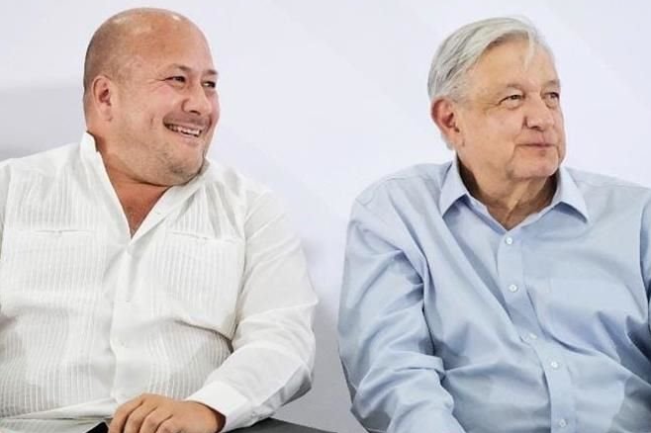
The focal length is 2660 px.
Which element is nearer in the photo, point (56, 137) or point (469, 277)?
point (469, 277)

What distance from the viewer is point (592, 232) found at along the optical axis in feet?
17.7

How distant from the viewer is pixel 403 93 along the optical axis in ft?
20.9

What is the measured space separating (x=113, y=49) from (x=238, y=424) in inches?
47.2

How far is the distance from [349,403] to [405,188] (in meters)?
0.89

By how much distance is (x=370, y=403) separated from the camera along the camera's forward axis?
5.11 meters

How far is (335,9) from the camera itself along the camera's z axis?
645 cm

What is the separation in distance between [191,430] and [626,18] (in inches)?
81.1

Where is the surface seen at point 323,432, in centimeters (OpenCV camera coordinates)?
(0, 39, 479)

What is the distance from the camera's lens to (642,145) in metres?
6.32

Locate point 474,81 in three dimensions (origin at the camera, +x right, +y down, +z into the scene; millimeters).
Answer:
(307, -278, 5486)

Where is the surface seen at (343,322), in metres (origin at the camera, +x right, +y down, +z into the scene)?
(0.04, 0.22, 5.43)

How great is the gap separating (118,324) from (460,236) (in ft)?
2.38

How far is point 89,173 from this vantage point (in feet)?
18.6

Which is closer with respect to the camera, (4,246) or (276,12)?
(4,246)

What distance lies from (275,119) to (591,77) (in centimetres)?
76

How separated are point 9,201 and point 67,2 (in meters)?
1.09

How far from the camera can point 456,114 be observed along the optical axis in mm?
5596

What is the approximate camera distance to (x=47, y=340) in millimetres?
5327

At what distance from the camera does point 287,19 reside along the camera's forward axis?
6.45 m

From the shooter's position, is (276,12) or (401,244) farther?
(276,12)
